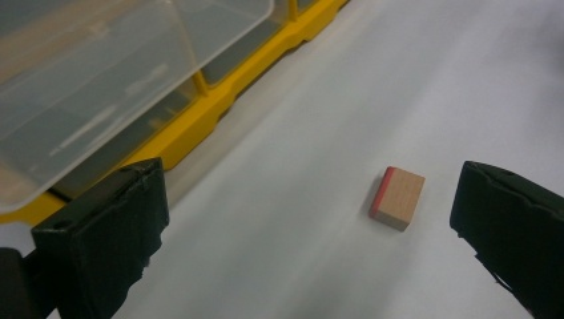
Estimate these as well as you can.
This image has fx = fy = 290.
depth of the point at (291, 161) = 21.9 cm
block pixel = (397, 197)
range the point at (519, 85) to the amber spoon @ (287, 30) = not in the image
